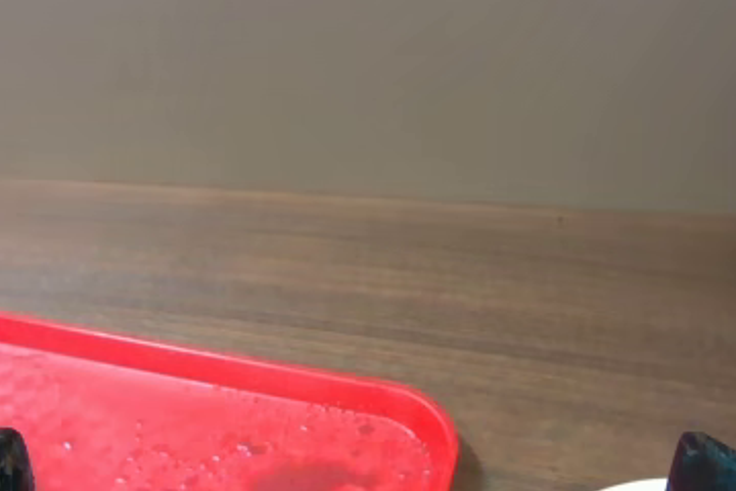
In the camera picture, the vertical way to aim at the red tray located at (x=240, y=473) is down.
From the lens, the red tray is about 33.6 cm away.
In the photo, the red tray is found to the left of the gripper.
